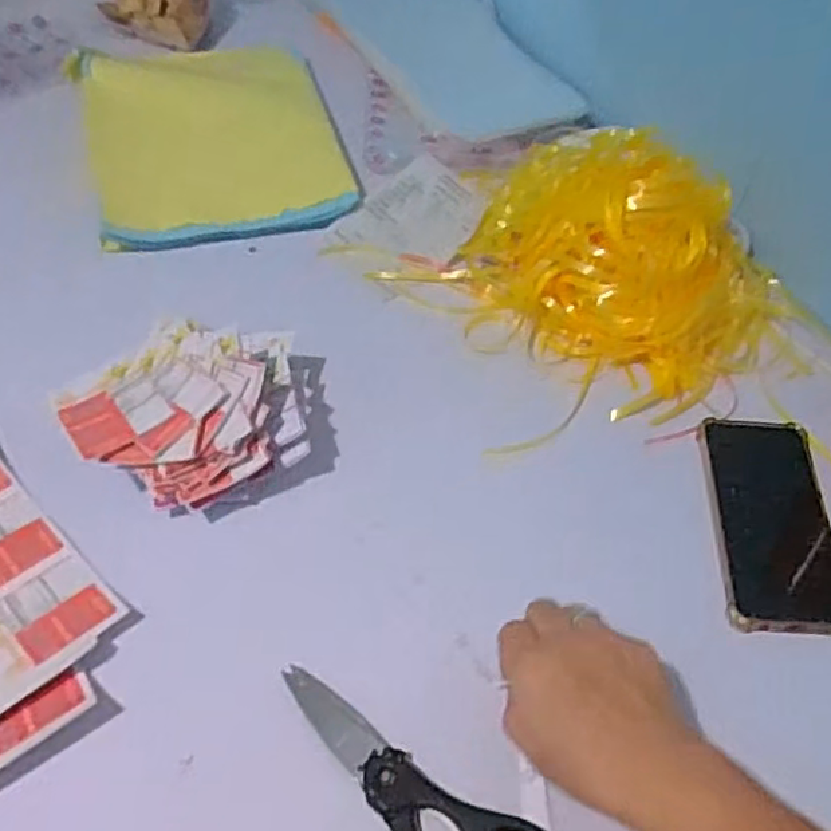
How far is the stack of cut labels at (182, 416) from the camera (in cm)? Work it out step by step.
Edges: (55, 412), (306, 412)
Real span: about 16.5 cm
Apparent span = 306 - 55 = 251 px
Focal length: about 850 px
Distance = focal length * real span / apparent span = 850 * 16.5 / 251 = 55.9 cm
